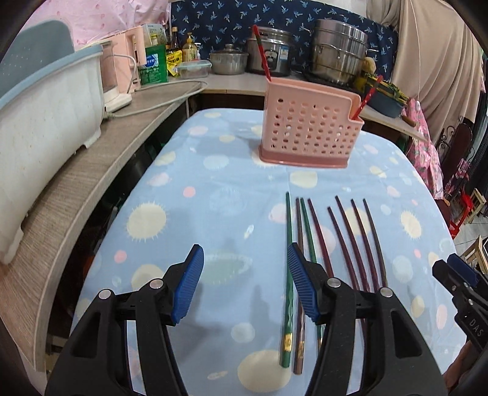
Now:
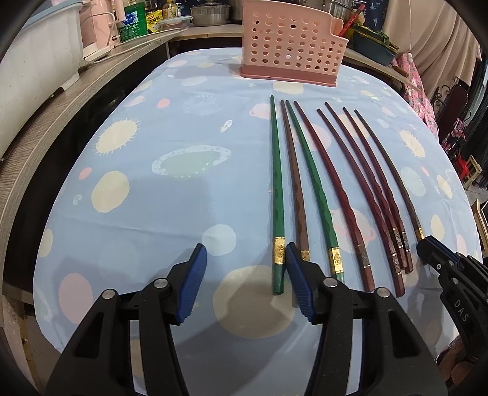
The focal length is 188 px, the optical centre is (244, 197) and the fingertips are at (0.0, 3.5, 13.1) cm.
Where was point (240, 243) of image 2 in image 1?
[258, 337]
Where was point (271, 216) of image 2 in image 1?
[283, 319]
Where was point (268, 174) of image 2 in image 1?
[282, 283]
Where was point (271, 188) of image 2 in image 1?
[284, 295]
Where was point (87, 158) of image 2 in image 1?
[120, 239]
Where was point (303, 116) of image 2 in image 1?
[315, 218]
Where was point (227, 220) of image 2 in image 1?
[249, 319]
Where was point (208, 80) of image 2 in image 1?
[230, 164]
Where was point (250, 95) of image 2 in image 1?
[269, 192]
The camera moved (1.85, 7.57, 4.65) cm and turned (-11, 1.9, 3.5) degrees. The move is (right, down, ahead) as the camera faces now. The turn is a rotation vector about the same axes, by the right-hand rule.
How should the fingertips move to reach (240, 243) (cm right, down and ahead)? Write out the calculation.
In image 1: (258, 337)
Lens distortion: too large to triangulate
Depth ≈ 12.9 cm
Right of the camera = (x − centre x) × depth ÷ focal length = (240 − 244) × 12.9 ÷ 188 = -0.3 cm
Down from the camera = (y − centre y) × depth ÷ focal length = (243 − 197) × 12.9 ÷ 188 = 3.2 cm
From the fingertips = (right, down, depth) − fingertips = (-0.3, 3.2, 12.9) − (0.0, 3.5, 13.1) = (-0.3, -0.3, -0.2) cm
Between the fingers? yes
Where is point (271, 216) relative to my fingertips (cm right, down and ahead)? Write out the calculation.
In image 1: (283, 319)
Lens distortion: too large to triangulate
Depth ≈ 14.1 cm
Right of the camera = (x − centre x) × depth ÷ focal length = (271 − 244) × 14.1 ÷ 188 = 2.0 cm
Down from the camera = (y − centre y) × depth ÷ focal length = (216 − 197) × 14.1 ÷ 188 = 1.4 cm
From the fingertips = (right, down, depth) − fingertips = (2.0, 1.4, 14.1) − (0.0, 3.5, 13.1) = (2.0, -2.1, 1.0) cm
Between the fingers? no
